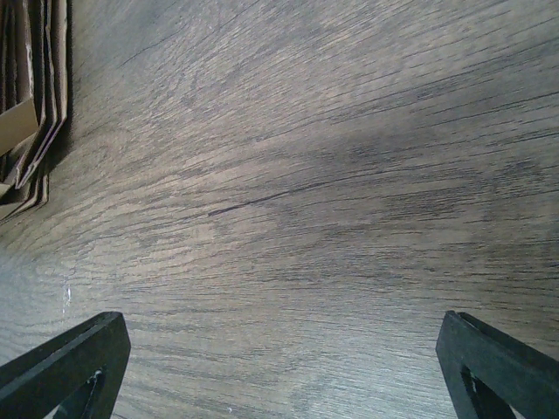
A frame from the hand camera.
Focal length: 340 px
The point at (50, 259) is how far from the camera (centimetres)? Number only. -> 32.8
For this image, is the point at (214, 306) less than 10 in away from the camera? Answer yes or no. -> Yes
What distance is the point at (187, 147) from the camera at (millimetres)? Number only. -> 212
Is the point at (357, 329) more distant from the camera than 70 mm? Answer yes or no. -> Yes
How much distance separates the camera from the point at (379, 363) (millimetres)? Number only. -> 127
